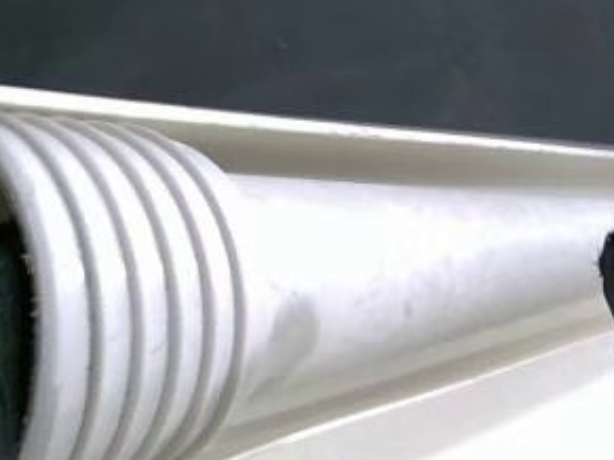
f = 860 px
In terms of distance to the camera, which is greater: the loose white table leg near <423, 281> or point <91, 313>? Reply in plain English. The loose white table leg near <423, 281>.
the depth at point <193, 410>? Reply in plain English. Point <193, 410> sits about 4 in away.
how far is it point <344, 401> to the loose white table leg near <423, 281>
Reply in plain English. Close to 1 in.
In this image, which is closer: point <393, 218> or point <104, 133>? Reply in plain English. Point <104, 133> is closer.
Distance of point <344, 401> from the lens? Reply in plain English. Around 5 in.
